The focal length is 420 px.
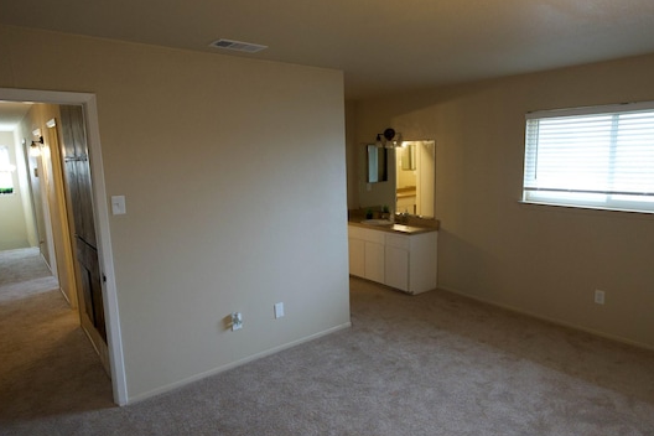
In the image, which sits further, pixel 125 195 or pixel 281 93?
pixel 281 93

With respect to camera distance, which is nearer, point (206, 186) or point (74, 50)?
point (74, 50)

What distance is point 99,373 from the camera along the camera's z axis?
3.42 m

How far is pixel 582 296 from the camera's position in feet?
12.7

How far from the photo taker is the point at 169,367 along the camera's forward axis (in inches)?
123

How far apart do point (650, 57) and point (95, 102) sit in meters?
4.07

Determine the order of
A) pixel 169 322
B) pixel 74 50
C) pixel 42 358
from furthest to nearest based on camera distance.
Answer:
pixel 42 358 > pixel 169 322 > pixel 74 50

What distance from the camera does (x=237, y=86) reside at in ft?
10.6

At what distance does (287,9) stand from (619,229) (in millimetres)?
3274

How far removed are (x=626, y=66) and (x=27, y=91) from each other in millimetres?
4297

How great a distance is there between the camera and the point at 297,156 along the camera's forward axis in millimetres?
3629

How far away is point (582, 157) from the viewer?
3797mm

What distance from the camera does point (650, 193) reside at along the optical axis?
3.36 m

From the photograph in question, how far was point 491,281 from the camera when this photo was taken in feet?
15.2

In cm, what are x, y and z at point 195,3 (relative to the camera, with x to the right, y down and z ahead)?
(-64, -104, 207)

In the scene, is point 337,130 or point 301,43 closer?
point 301,43

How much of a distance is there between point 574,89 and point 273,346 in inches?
138

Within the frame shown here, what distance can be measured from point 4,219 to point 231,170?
324 inches

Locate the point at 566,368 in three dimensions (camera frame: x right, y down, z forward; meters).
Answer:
(1.86, 1.16, 3.20)

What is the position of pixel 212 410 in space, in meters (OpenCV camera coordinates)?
(-0.77, 1.29, 2.85)

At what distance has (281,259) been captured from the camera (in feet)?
11.9

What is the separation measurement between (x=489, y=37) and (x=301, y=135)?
1630 mm

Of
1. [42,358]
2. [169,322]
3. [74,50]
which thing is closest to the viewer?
[74,50]
